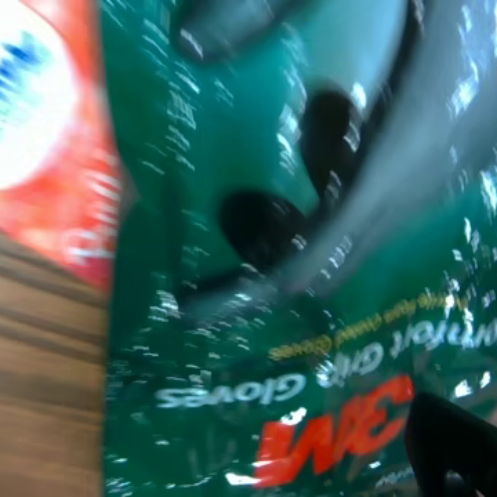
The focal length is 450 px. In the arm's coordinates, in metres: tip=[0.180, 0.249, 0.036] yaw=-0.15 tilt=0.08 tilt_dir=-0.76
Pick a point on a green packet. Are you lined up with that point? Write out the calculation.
Green packet: pixel (374, 144)
Spot straight below the gripper: (181, 292)
Error right in the picture ≈ 0.052 m
Error up in the picture ≈ 0.044 m
Picture right, in the arm's axes = (cos(yaw), sin(yaw)) = (cos(-0.15), sin(-0.15)) = (0.989, -0.149)
Picture up, in the arm's axes = (-sin(yaw), cos(yaw)) = (0.149, 0.989)
Move = error right × picture right + error up × picture up = 0.052 × (0.989, -0.149) + 0.044 × (0.149, 0.989) = (0.058, 0.036) m
New position = tip + move = (0.180, 0.249) + (0.058, 0.036) = (0.238, 0.285) m
Length of the move = √(0.058² + 0.036²) = 0.068 m
Lined up (within 0.02 m)? 0.068 ≥ 0.02, so no
